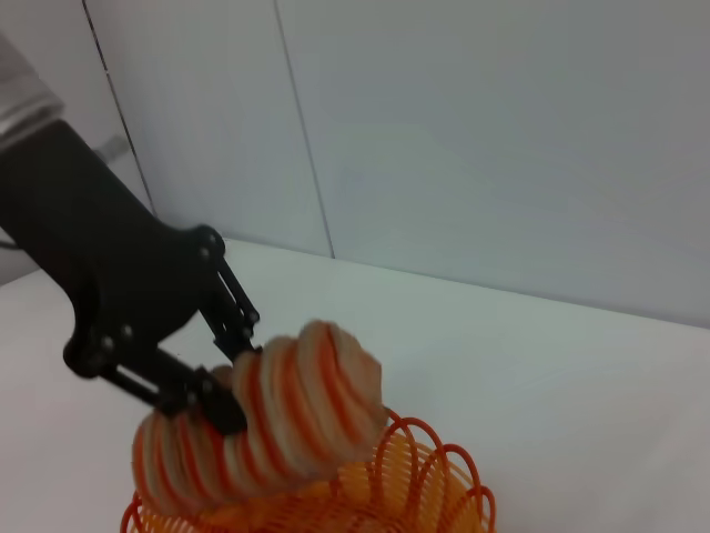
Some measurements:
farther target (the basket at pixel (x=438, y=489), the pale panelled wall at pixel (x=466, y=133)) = pale panelled wall
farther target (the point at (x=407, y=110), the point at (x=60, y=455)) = point at (x=407, y=110)
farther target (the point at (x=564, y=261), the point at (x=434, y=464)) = point at (x=564, y=261)
